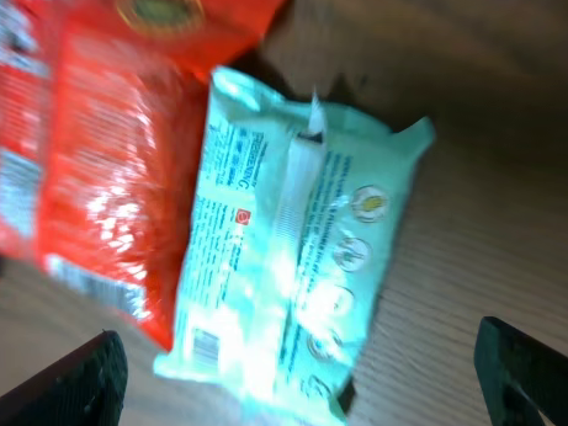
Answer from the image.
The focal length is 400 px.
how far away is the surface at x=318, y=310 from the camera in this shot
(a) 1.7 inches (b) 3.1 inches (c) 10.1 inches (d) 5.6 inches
d
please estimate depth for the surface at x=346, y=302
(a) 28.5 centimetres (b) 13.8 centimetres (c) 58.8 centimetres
b
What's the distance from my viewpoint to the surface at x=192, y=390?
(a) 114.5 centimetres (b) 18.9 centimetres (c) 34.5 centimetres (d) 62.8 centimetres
b
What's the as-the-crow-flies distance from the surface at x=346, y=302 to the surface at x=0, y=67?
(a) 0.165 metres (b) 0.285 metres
a
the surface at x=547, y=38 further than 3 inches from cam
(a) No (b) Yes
b
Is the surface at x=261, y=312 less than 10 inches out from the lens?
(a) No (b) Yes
b
